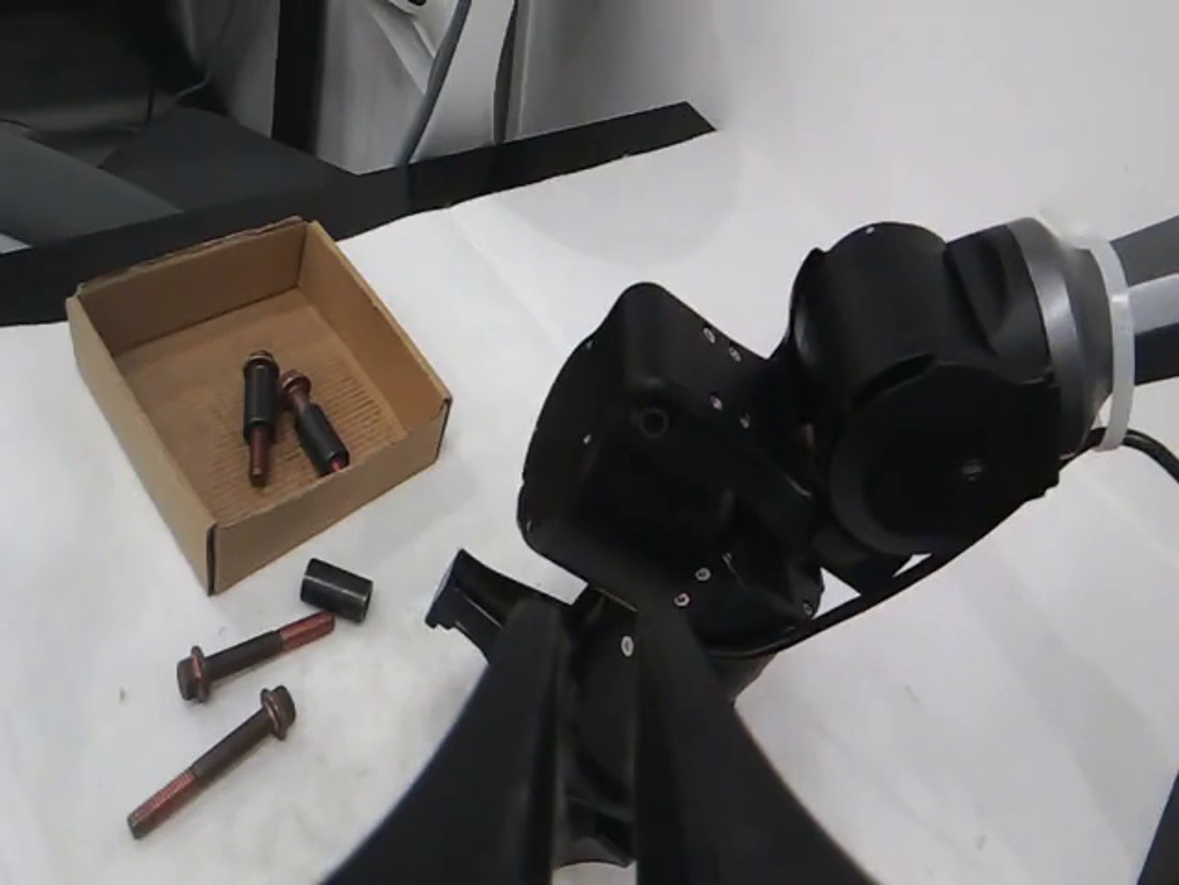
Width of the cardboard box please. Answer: 5.8 in.
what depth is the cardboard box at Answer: 19.4 in.
